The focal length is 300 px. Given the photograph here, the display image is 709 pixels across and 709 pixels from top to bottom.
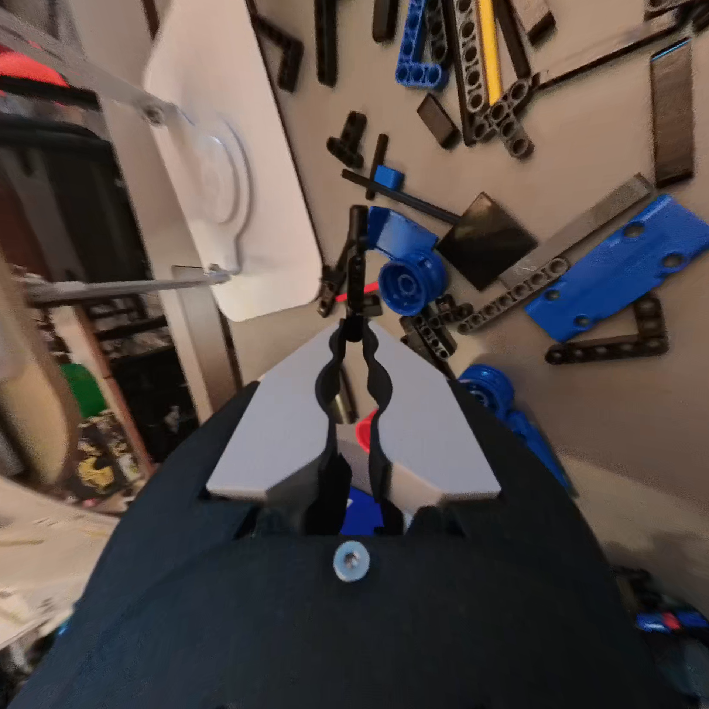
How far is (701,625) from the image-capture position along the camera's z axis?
0.415 ft

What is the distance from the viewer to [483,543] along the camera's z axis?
55mm

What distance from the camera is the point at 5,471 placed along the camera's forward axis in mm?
128

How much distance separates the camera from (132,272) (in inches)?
43.18

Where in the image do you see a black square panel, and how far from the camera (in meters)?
(485,239), 0.136 meters

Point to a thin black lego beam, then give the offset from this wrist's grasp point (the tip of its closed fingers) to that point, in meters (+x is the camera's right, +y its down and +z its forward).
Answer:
(356, 276), offset (0.001, -0.017, -0.026)

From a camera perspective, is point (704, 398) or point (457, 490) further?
point (704, 398)

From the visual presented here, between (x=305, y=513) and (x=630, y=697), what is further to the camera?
(x=305, y=513)

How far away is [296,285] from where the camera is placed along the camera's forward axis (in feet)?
0.764

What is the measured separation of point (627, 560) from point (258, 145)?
330mm

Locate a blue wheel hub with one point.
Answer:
[412, 282]

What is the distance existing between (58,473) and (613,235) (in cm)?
25.5

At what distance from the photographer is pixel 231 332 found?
33.8 cm

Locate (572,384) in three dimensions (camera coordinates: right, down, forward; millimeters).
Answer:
(103, 14, 141)

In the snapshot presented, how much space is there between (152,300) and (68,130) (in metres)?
1.780

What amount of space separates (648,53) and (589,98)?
16 mm

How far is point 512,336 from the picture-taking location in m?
0.151

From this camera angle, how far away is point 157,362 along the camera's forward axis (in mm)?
1781

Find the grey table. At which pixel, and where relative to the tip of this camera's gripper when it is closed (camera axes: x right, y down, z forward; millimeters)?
(598, 430), offset (116, 51, -11)

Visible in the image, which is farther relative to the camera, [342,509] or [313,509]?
[342,509]

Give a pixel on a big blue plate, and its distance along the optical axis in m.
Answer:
(621,268), 0.111 m

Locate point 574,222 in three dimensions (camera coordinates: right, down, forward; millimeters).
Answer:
(85, -51, 115)
